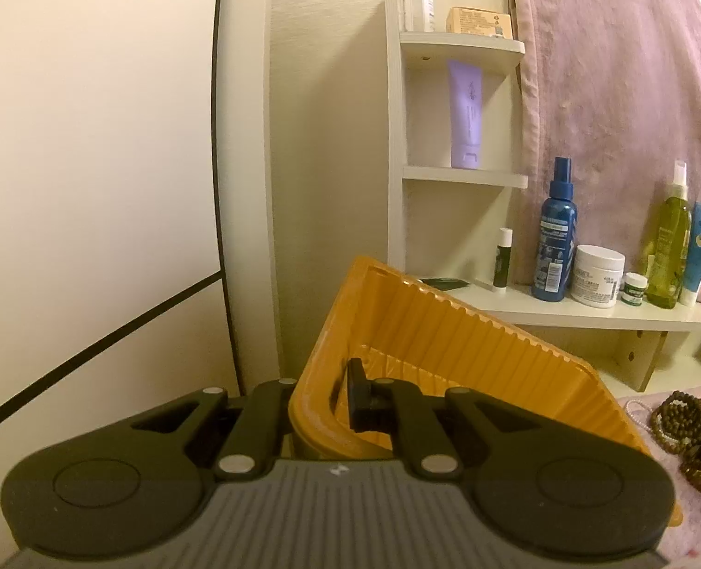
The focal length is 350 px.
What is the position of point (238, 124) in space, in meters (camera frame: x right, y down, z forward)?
(-0.129, -0.187, 0.357)

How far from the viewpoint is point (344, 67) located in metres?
0.35

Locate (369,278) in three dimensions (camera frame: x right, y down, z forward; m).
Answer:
(0.014, -0.005, 0.272)

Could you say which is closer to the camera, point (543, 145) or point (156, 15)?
point (156, 15)

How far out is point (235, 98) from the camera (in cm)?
34.7

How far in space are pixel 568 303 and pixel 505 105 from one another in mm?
231

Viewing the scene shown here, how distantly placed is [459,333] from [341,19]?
0.38 metres

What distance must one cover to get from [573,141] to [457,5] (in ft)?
0.68

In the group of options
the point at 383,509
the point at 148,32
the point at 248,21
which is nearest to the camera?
the point at 383,509

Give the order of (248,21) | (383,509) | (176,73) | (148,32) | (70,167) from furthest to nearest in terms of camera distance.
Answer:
(248,21), (176,73), (148,32), (70,167), (383,509)

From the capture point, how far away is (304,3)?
1.058 ft

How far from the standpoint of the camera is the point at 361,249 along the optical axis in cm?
43.0

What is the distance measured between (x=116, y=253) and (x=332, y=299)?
0.928 feet

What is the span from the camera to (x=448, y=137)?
357 millimetres

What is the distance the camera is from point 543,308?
0.32 m

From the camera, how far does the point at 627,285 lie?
0.32 m

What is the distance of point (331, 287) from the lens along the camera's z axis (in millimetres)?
456

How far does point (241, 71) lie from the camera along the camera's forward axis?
0.34 meters

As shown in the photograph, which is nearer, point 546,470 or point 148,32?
point 546,470

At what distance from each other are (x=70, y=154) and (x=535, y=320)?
435 millimetres

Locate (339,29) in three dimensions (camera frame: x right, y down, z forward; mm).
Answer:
(-10, -306, 333)

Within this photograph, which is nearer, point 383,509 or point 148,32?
point 383,509

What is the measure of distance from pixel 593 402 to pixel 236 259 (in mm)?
425
